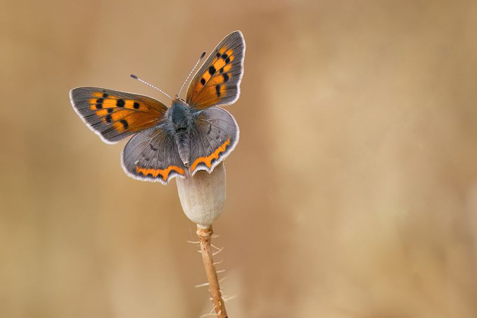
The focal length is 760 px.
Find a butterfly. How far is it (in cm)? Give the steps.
Position in the image: (173, 124)
Endpoints: (104, 142), (239, 94)
Size in the image = √((239 - 104)² + (142 - 94)²) = 143 px
Physical size ≈ 2.3 cm
Depth = focal length × physical size / size in the image = 760 × 2.3 / 143 = 12.2 cm
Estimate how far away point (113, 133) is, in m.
0.13
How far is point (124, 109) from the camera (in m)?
0.13
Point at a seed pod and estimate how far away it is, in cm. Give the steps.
Position in the image: (203, 195)
Endpoints: (195, 223), (220, 162)
Size in the image = √((220 - 195)² + (223 - 162)²) = 66 px
Physical size ≈ 1.0 cm
Depth = focal length × physical size / size in the image = 760 × 1.0 / 66 = 11.5 cm
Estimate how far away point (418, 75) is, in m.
0.16
